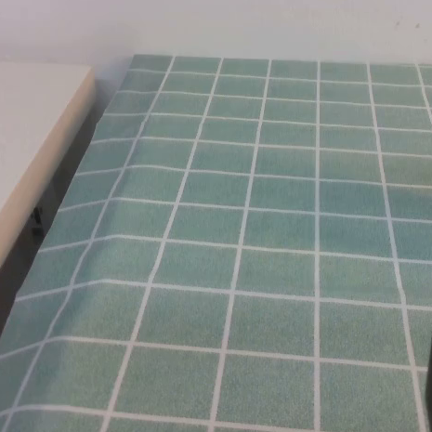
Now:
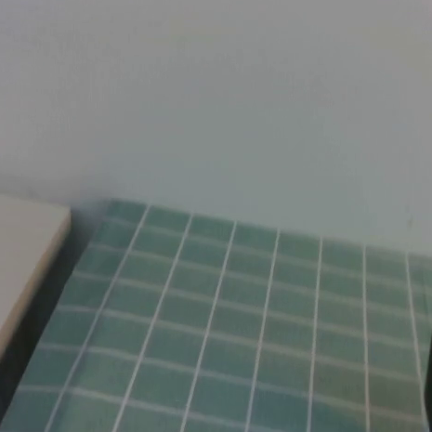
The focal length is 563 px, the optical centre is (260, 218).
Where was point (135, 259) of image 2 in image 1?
[167, 98]
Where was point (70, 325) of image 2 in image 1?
[107, 152]
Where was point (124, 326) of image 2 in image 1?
[166, 148]
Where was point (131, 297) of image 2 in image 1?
[169, 126]
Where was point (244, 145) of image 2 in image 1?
out of view
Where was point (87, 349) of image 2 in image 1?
[129, 168]
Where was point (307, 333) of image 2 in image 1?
[368, 135]
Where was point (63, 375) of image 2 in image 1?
[106, 190]
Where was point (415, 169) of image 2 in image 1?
out of view
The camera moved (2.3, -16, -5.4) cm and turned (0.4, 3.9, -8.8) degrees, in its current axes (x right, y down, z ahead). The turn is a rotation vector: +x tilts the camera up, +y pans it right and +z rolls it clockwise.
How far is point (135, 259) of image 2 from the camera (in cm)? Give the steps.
In image 1: (167, 98)
Lens distortion: small
Corrected for the turn = (167, 98) rotated by (-0.4, -3.9, 8.8) degrees = (147, 85)
Shift in y = 85 − 259 = -174 px
Pixels from centre = 85 − 218 = -133 px
Depth = (focal length × move down − pixels from centre × move ahead) ÷ shift = (563 × (-16) − (-133) × (-5.4)) ÷ (-174) = (-9008 − 718.2) ÷ (-174) = -9726.2 ÷ (-174) = 55.9 cm
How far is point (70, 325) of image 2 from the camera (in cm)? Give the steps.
In image 1: (107, 152)
Lens distortion: small
Corrected for the turn = (107, 152) rotated by (-0.4, -3.9, 8.8) degrees = (77, 129)
Shift in y = 129 − 325 = -196 px
Pixels from centre = 129 − 218 = -89 px
Depth = (focal length × move down − pixels from centre × move ahead) ÷ shift = (563 × (-16) − (-89) × (-5.4)) ÷ (-196) = (-9008 − 480.6) ÷ (-196) = -9488.6 ÷ (-196) = 48.4 cm
